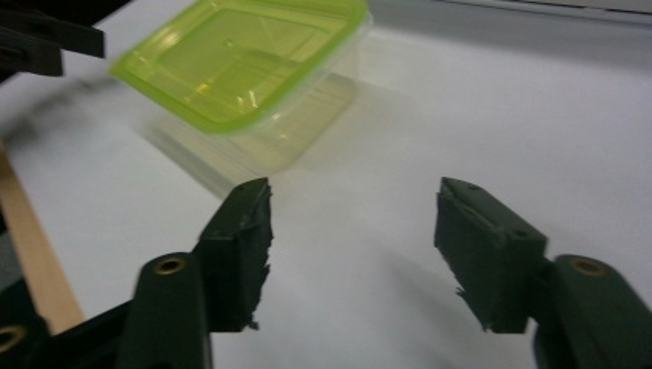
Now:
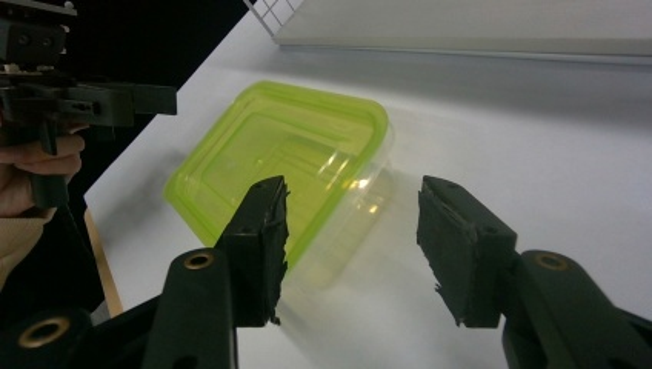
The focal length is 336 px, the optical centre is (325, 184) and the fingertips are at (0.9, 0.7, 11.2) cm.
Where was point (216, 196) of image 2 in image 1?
[176, 75]
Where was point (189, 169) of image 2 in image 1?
[146, 51]
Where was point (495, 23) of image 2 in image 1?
out of view
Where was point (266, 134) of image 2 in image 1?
[237, 27]
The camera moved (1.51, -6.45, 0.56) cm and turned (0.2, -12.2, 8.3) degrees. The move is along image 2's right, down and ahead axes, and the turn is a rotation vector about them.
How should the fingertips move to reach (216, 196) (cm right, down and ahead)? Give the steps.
In image 1: (176, 75)
Lens distortion: small
Corrected for the turn = (176, 75) rotated by (-0.2, 12.2, -8.3) degrees = (243, 100)
Parallax in y = 100 - 196 = -96 px
Pixels from centre = 100 - 184 = -84 px
Depth = (focal length * move down - pixels from centre * move ahead) / parallax = (336 * (-6.45) - (-84) * 0.56) / (-96) = (-2167.2 - (-47.04)) / (-96) = -2120.16 / (-96) = 22.1 cm
Right of the camera = (x - centre x) * depth / focal length = (216 - 325) * 22.1 / 336 = -7.2 cm
Down from the camera = (y - centre y) * depth / focal length = (196 - 184) * 22.1 / 336 = 0.8 cm
From the fingertips = (right, down, depth) - fingertips = (-7.2, 0.8, 22.1) - (0.9, 0.7, 11.2) = (-8.1, 0.1, 10.9) cm
Would the fingertips close on that exact spot? no
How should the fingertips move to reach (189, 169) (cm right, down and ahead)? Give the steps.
In image 1: (146, 51)
Lens distortion: small
Corrected for the turn = (146, 51) rotated by (-0.2, 12.2, -8.3) degrees = (214, 84)
Parallax in y = 84 - 169 = -85 px
Pixels from centre = 84 - 184 = -100 px
Depth = (focal length * move down - pixels from centre * move ahead) / parallax = (336 * (-6.45) - (-100) * 0.56) / (-85) = (-2167.2 - (-56)) / (-85) = -2111.2 / (-85) = 24.8 cm
Right of the camera = (x - centre x) * depth / focal length = (189 - 325) * 24.8 / 336 = -10.0 cm
Down from the camera = (y - centre y) * depth / focal length = (169 - 184) * 24.8 / 336 = -1.1 cm
From the fingertips = (right, down, depth) - fingertips = (-10.0, -1.1, 24.8) - (0.9, 0.7, 11.2) = (-10.9, -1.8, 13.6) cm
Would the fingertips close on that exact spot? no
